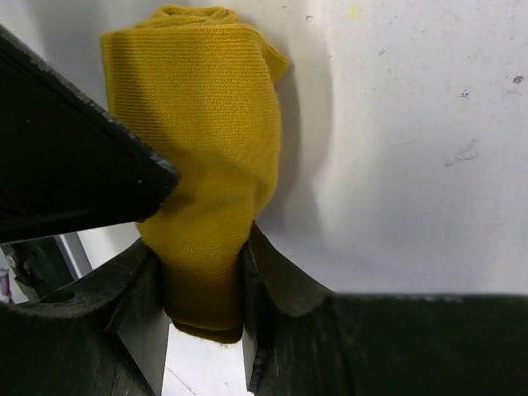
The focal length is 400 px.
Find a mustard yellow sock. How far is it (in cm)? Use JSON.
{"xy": [202, 135], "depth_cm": 9.5}
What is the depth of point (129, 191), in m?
0.08
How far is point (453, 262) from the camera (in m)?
0.11
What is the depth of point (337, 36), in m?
0.10
